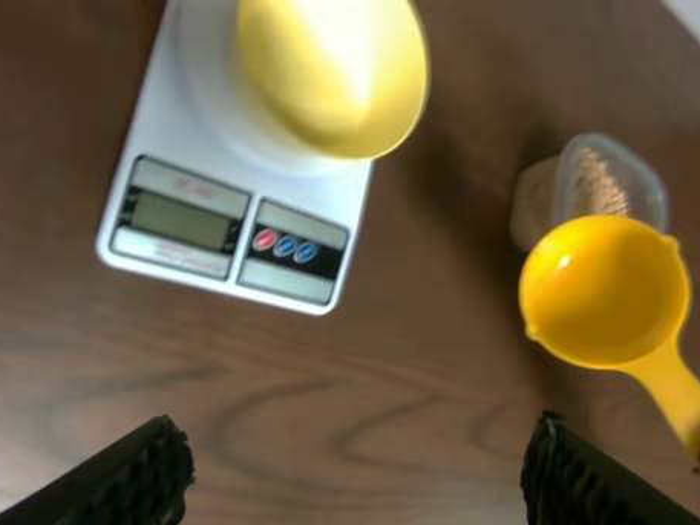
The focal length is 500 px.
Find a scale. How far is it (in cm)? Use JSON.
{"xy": [233, 211], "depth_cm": 29.7}
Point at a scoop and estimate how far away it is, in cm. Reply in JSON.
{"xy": [605, 293], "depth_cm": 22.2}
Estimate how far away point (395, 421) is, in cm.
39.2
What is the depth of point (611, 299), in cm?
22.1
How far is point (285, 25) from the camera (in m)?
0.29
